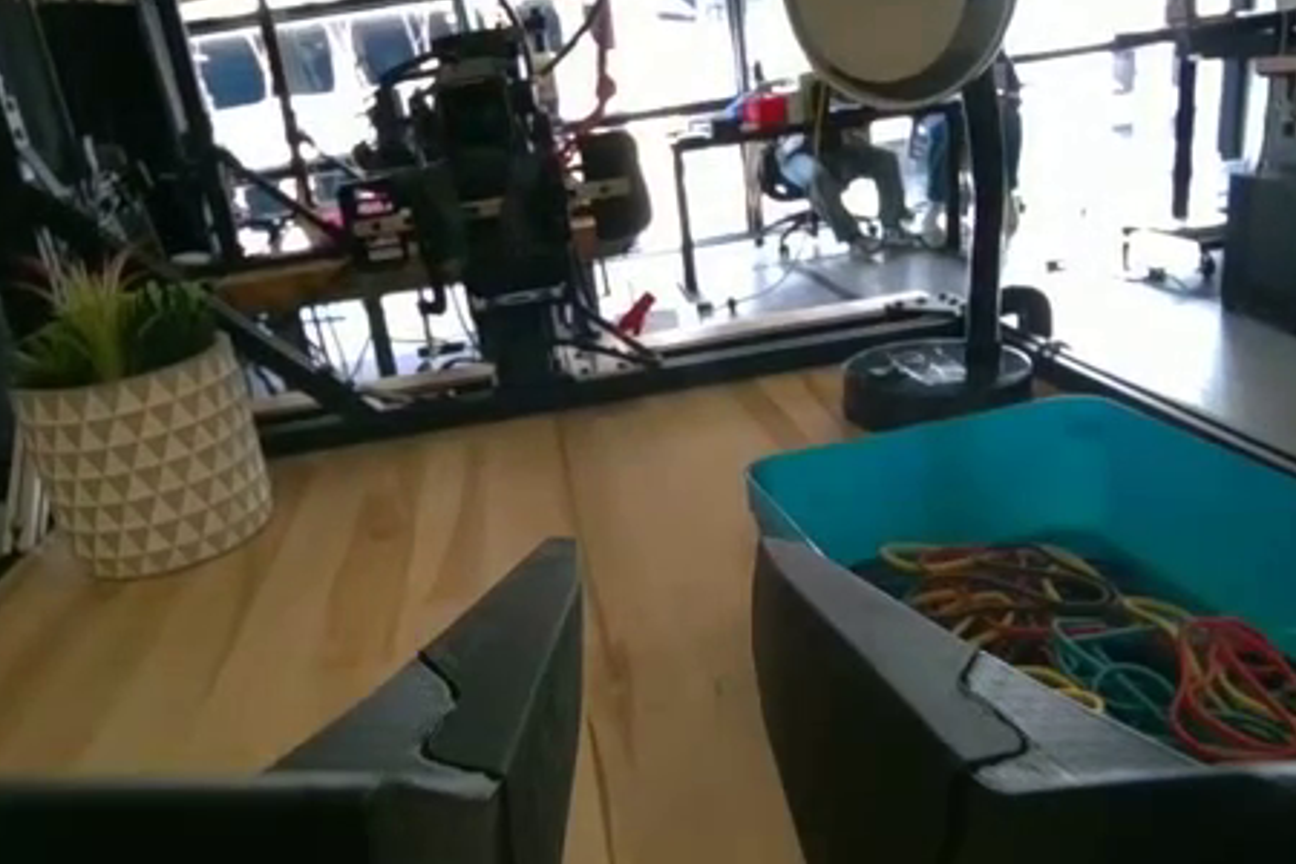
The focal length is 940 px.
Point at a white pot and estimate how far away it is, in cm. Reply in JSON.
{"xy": [142, 444], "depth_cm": 54.8}
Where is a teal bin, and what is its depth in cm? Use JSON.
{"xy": [1069, 473], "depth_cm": 46.6}
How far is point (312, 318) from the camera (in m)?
1.785
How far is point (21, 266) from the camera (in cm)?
67.4
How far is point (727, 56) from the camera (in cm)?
451.2
